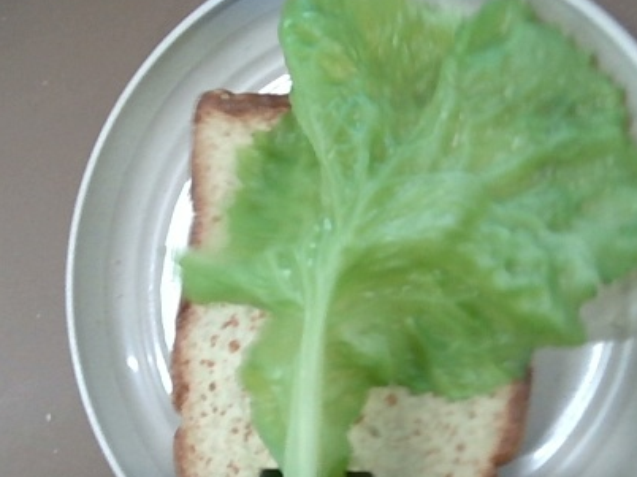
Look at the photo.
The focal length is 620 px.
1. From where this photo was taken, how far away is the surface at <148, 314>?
0.218 meters
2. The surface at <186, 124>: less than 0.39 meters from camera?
yes
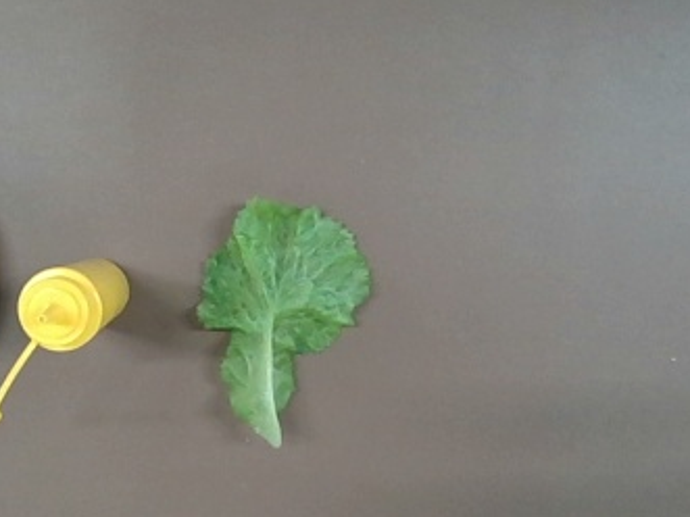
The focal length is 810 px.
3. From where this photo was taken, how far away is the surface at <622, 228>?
0.625 meters
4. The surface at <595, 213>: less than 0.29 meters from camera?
no
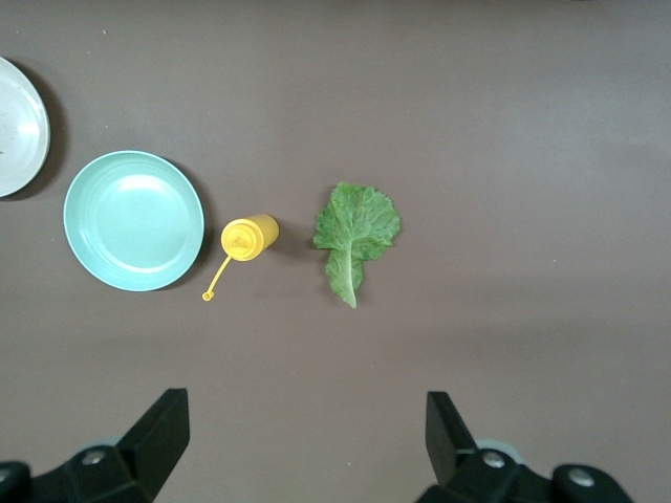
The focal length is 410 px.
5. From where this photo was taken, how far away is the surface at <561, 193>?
0.583 meters
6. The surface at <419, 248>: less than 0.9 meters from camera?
yes
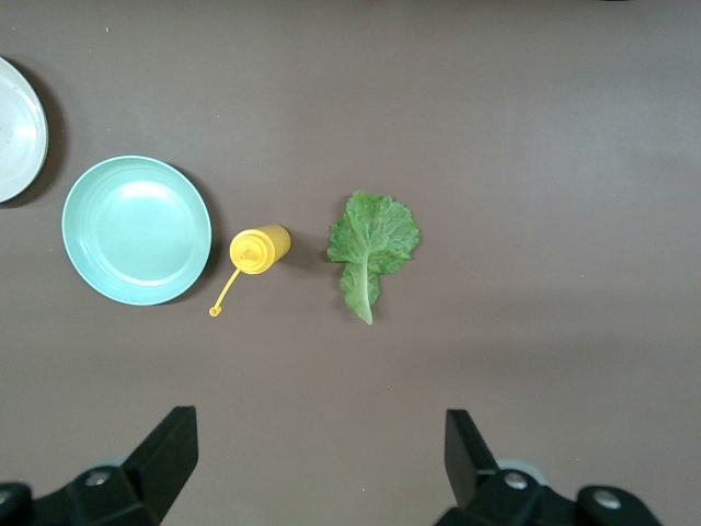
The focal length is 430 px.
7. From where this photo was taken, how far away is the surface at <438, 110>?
0.558 meters
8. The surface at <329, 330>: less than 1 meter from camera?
yes
